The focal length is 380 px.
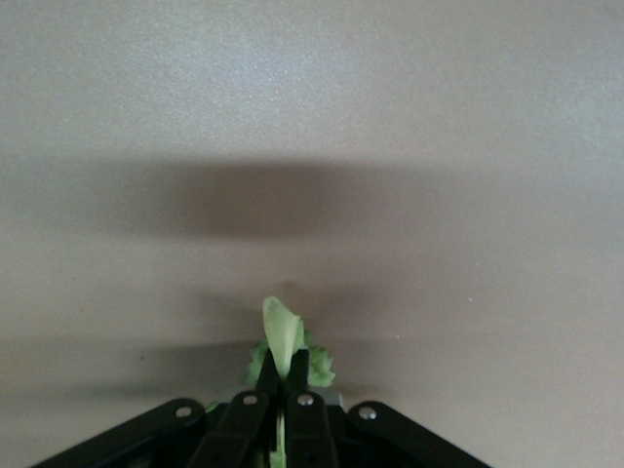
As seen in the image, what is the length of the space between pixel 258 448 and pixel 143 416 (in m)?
0.035

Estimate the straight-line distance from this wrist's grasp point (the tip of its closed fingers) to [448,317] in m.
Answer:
0.076

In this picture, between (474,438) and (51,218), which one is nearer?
(51,218)

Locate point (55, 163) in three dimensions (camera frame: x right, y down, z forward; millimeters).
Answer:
(-95, -26, 137)

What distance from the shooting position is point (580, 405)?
0.196 metres

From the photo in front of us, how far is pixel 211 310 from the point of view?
159mm

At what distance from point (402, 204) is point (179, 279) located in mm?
96

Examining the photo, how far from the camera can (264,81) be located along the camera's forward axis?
0.138 meters

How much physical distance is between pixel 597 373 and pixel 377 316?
12.4 centimetres

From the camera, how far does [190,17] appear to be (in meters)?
0.130

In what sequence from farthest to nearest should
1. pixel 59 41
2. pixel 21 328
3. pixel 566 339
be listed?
pixel 566 339, pixel 21 328, pixel 59 41

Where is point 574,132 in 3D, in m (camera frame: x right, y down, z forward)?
(0.110, -0.044, 0.157)

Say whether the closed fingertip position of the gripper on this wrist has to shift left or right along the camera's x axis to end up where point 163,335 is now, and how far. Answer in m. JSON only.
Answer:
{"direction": "left", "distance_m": 0.053}

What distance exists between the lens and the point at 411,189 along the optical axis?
15.5 centimetres

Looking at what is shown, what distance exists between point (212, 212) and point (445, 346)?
122mm

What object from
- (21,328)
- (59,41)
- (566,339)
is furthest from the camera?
(566,339)

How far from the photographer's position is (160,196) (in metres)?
0.144

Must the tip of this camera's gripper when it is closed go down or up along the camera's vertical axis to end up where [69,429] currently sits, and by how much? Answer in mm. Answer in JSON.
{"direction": "down", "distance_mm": 26}

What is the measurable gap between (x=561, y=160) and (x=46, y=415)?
0.248 metres

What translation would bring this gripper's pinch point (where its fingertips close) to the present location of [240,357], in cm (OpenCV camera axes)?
(-2.2, -0.6, 0.2)

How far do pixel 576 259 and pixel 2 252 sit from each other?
243 mm

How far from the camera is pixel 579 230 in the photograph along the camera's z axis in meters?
0.170

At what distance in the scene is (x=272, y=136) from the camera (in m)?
0.144

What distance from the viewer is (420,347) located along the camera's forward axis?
17.5 cm

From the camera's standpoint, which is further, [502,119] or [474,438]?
[474,438]

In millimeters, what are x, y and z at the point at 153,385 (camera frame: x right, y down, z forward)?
(-70, 66, 164)

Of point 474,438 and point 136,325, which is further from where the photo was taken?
point 474,438
